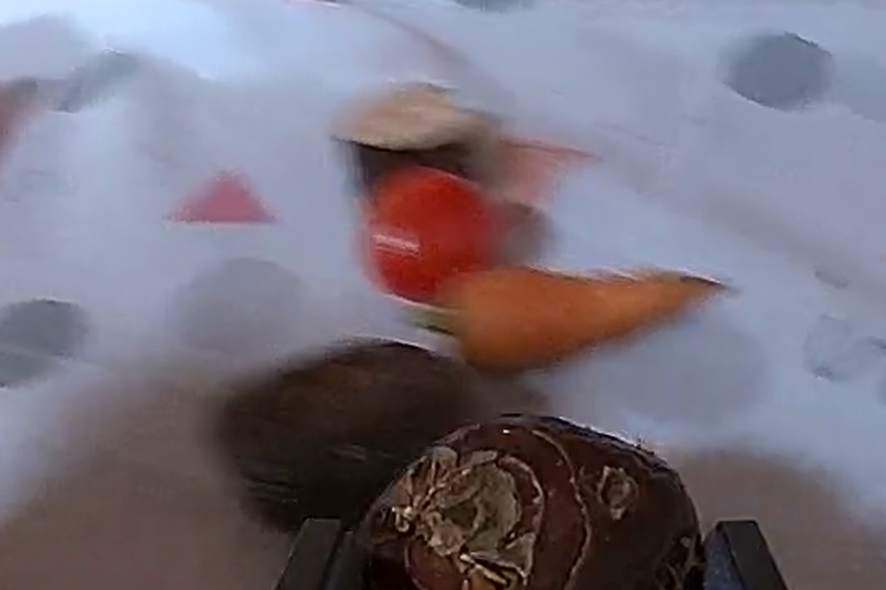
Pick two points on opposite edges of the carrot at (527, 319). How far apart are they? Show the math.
True size ≈ 5.0 cm
Edge pixels: (425, 319), (666, 319)
Size in pixels = 666 - 425 = 241 px
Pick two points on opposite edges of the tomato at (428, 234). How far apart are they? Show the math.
True size ≈ 2.8 cm
Edge pixels: (365, 234), (496, 234)
Size in pixels = 496 - 365 = 131 px
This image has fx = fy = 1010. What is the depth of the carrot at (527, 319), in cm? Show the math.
Distance = focal length · true size / size in pixels = 1010 · 5.0 / 241 = 21.0 cm
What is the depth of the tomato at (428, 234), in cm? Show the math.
Distance = focal length · true size / size in pixels = 1010 · 2.8 / 131 = 21.6 cm
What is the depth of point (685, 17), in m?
0.29
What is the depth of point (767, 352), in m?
0.20
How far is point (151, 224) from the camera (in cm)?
24.9
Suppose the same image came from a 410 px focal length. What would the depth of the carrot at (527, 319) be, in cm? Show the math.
Distance = focal length · true size / size in pixels = 410 · 5.0 / 241 = 8.5 cm
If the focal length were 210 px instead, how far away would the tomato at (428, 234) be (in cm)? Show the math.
Distance = focal length · true size / size in pixels = 210 · 2.8 / 131 = 4.5 cm
